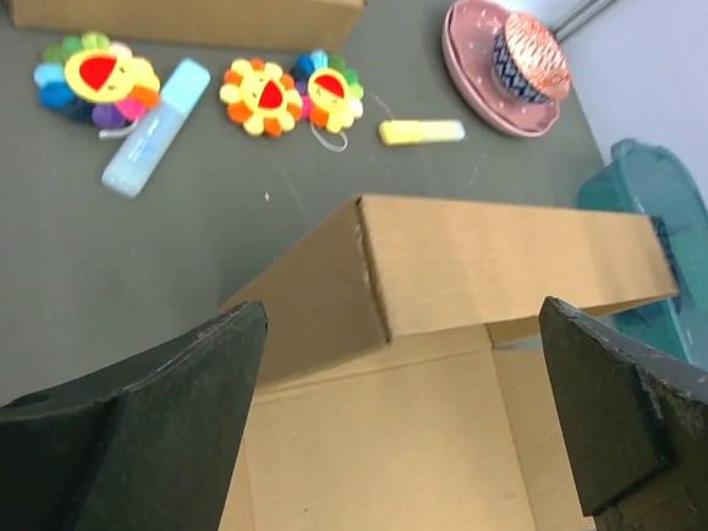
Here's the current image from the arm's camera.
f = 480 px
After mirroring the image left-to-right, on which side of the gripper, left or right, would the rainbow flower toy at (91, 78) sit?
Right
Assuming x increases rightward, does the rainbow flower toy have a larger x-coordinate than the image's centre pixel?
No
